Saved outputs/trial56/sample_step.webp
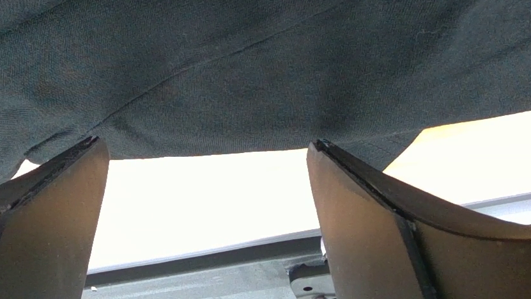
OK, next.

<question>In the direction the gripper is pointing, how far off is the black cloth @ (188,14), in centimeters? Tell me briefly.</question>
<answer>2.3 cm.</answer>
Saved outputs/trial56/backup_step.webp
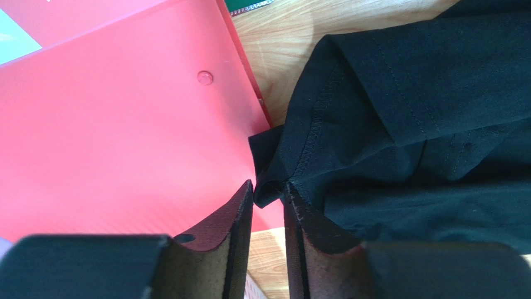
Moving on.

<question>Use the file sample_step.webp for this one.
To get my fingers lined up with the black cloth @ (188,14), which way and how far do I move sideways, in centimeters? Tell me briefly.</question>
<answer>Looks like 0.6 cm to the left.</answer>
